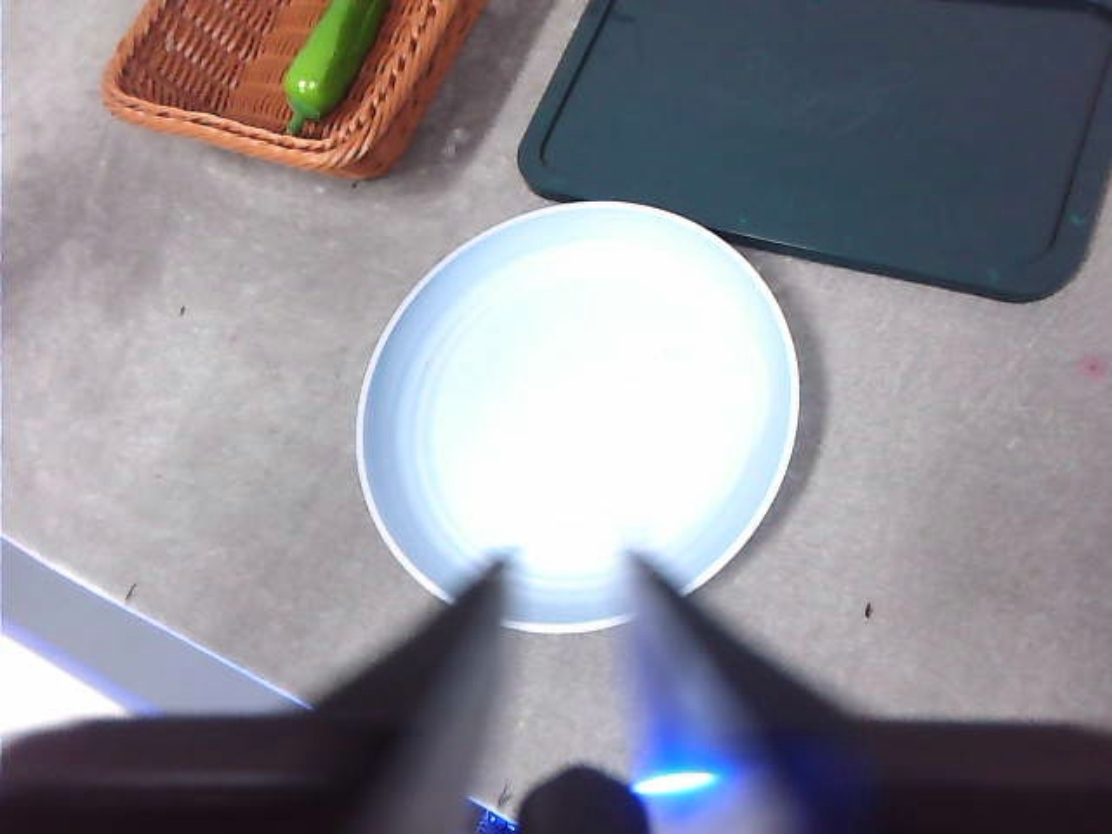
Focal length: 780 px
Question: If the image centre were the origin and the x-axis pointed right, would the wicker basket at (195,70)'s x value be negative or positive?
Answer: Negative

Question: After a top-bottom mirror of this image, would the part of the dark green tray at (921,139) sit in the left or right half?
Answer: Right

